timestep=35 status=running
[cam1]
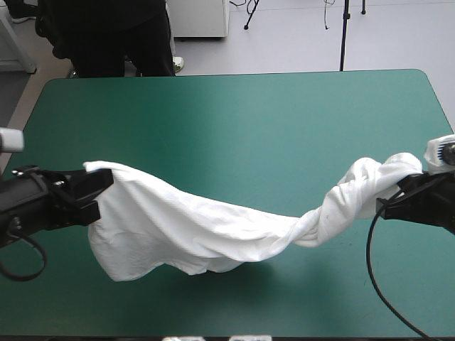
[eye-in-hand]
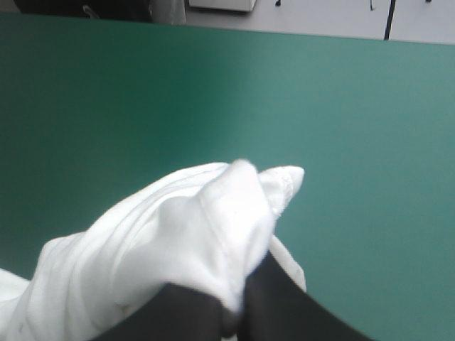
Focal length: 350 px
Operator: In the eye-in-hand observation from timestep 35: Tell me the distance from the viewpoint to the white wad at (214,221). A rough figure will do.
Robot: 4 inches
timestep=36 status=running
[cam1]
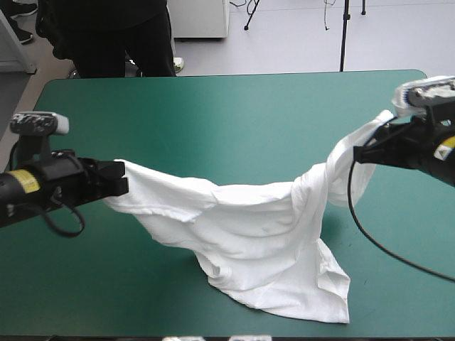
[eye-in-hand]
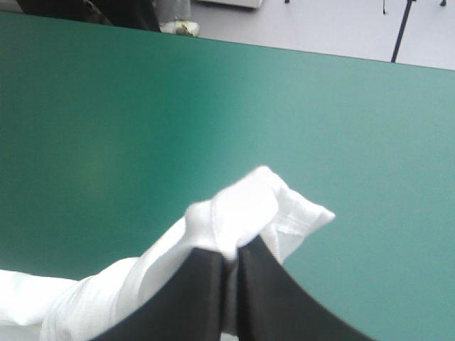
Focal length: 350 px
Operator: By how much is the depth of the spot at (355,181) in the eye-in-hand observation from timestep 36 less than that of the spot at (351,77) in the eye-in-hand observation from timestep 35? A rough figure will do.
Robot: 5 inches
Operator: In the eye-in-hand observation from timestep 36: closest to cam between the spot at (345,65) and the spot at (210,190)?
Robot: the spot at (210,190)
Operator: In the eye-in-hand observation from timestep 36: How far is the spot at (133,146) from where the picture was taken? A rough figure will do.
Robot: 22 inches
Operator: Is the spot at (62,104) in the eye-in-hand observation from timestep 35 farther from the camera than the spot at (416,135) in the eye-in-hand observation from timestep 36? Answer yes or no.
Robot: yes
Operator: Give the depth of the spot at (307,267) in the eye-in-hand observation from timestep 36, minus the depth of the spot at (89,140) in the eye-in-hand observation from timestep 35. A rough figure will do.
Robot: -6 inches
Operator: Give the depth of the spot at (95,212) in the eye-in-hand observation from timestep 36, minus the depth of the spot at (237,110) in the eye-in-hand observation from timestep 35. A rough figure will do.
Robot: -4 inches
